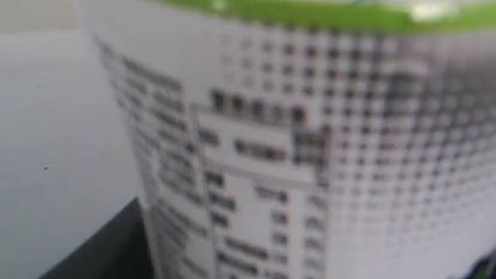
how far sideways is the tray seen at column 7, row 165 from the tool tip
I need it in inches.
Best guess: 4.8 inches to the left.
Along the line the hand is pointing, how far ahead of the fingertips does the tray seen at column 7, row 165 lie in inches?
4.5 inches along the approach axis.
